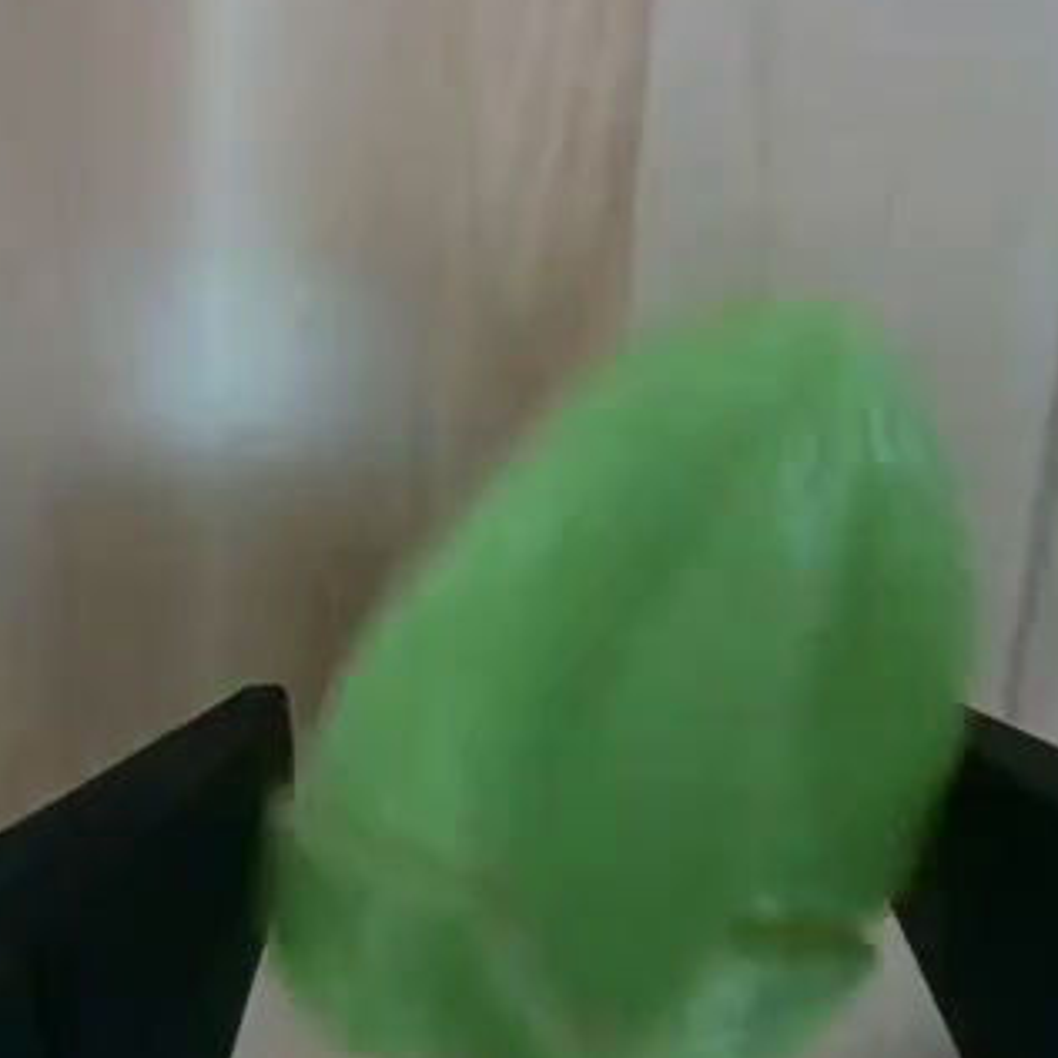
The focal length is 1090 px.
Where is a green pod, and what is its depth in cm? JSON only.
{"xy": [600, 818], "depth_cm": 9.0}
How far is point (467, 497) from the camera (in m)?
0.118
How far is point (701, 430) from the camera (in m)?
0.087
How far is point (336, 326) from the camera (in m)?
0.115
